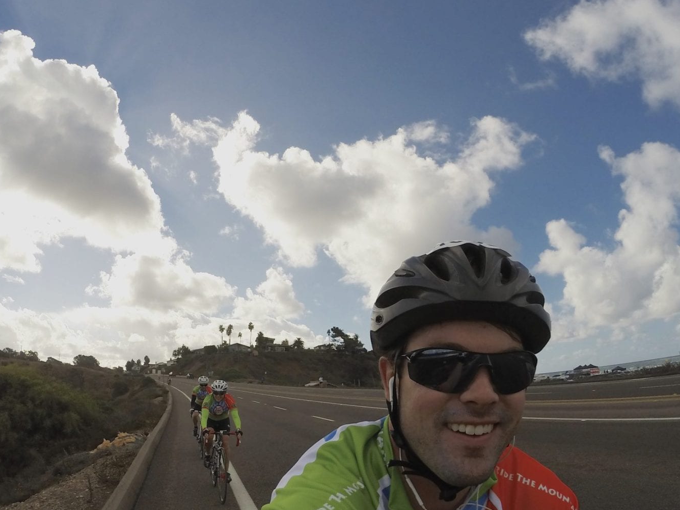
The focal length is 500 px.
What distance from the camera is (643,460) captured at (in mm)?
8312

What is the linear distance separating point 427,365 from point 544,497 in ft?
2.49

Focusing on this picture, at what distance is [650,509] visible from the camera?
19.0ft

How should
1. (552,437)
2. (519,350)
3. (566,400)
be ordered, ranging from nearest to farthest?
1. (519,350)
2. (552,437)
3. (566,400)

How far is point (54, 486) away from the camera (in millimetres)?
9407

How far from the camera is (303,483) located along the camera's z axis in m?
1.69

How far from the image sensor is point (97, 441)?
20930 mm

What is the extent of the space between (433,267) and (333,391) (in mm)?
45404

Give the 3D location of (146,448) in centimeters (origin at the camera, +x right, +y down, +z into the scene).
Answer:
(-495, 497, 1224)

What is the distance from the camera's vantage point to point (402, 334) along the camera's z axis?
2.08 m

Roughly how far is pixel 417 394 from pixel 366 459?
34 centimetres

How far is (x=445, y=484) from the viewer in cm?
174

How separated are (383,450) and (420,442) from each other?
21cm

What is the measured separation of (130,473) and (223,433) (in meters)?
2.06

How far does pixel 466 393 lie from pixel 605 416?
14568mm

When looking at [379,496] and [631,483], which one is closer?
[379,496]

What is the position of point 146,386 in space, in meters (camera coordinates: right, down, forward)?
(-23.78, 16.32, 59.13)

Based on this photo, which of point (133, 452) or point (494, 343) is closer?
point (494, 343)

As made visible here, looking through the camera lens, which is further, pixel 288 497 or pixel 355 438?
pixel 355 438

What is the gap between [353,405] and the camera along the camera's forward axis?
25524 mm

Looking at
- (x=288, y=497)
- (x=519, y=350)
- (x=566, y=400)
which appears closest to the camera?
(x=288, y=497)

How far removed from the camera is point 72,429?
73.9ft

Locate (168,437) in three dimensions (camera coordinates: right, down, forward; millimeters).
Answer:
(-5746, 6170, 16142)
